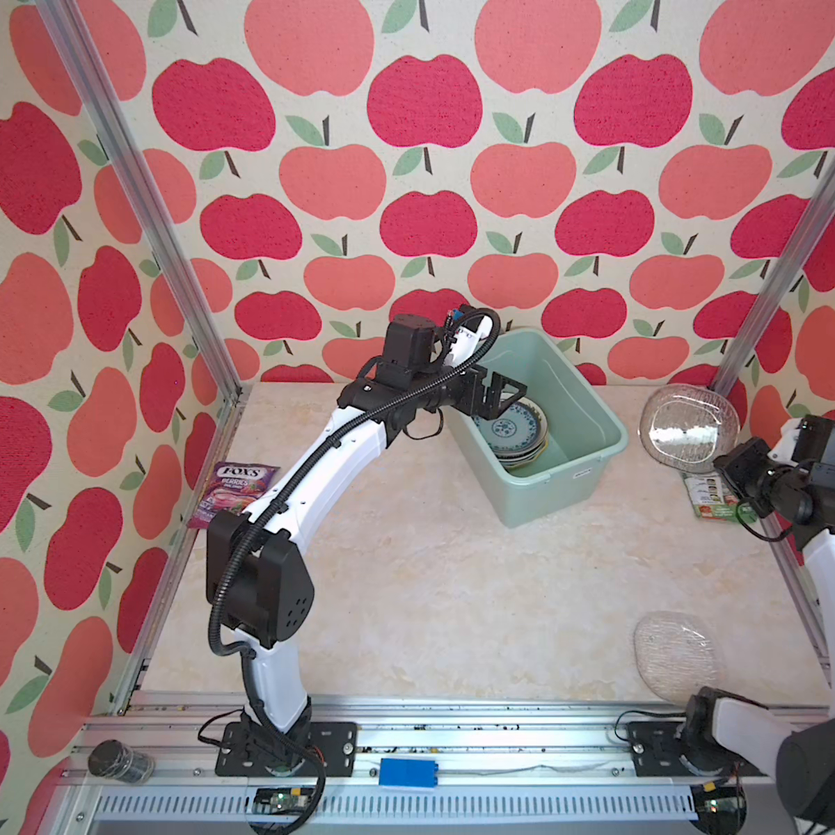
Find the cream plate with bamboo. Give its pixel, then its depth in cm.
(536, 455), 107.3 cm
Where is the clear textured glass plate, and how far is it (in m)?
(651, 643), 0.854 m
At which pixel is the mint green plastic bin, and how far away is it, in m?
(585, 430), 0.987 m
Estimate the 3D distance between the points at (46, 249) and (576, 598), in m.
0.974
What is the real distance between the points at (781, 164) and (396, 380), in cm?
79.2
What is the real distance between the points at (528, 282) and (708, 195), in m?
0.355
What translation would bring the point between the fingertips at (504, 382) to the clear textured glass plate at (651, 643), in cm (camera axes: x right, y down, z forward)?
25.2, 43.1, 5.4
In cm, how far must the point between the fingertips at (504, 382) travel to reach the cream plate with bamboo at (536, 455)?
31.5
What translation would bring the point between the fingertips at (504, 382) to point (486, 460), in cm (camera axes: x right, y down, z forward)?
-2.3, 12.5, 6.8
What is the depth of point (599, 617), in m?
0.886
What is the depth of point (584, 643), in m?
0.859
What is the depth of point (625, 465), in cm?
108.9
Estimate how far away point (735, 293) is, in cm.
107.7
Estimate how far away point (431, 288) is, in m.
1.077
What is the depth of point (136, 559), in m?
0.902
